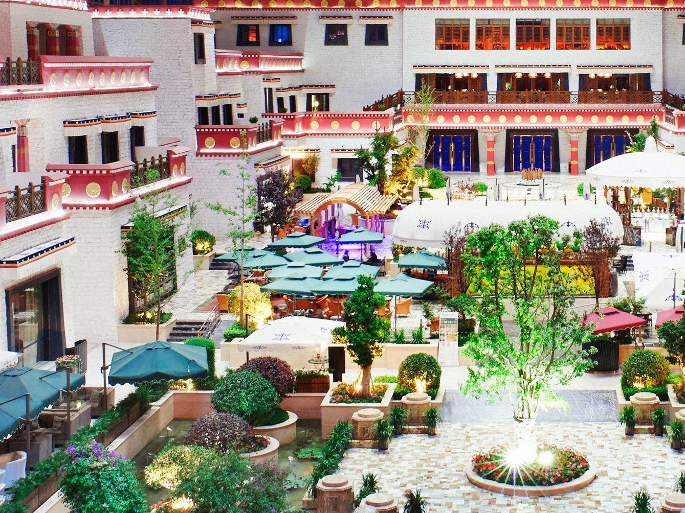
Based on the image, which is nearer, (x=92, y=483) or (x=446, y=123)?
(x=92, y=483)

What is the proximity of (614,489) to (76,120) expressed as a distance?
1977 cm

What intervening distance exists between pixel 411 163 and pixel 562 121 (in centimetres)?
846

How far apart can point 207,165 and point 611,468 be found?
26.3m

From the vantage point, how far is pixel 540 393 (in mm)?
21425

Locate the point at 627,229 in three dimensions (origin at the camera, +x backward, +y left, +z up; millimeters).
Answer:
(-40827, -10059, 919)

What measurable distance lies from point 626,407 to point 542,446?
93.2 inches

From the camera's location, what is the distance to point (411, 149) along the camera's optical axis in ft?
164

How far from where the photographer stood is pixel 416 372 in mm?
25535

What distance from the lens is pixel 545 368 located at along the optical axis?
2129cm

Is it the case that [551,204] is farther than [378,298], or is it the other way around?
[551,204]

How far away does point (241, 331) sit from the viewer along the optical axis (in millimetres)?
30935

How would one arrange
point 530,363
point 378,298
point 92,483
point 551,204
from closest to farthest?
point 92,483, point 530,363, point 378,298, point 551,204

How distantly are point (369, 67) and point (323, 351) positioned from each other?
33.9m

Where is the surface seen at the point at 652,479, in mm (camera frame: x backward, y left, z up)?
(-20768, -5490, -3961)

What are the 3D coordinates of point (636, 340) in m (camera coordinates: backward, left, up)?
(-28.56, -7.21, -2.09)

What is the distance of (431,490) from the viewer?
21027 millimetres

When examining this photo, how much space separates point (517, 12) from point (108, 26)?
22.7m

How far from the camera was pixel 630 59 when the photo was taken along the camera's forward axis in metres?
57.7

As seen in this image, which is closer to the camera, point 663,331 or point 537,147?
point 663,331

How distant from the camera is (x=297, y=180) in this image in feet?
169

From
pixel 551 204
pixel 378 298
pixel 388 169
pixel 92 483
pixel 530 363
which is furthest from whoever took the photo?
pixel 388 169

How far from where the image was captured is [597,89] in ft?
189
